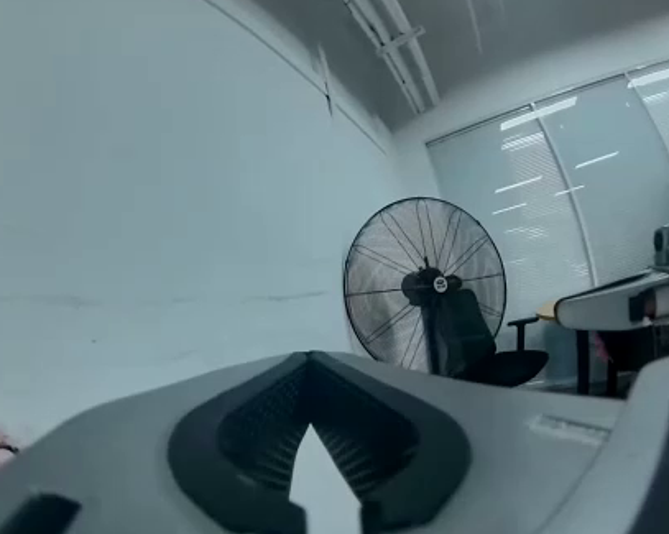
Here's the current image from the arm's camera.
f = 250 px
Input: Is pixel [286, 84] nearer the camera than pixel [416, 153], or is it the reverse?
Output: pixel [286, 84]
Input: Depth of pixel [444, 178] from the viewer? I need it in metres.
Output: 2.12 meters
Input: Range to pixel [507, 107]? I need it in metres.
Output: 1.76 meters
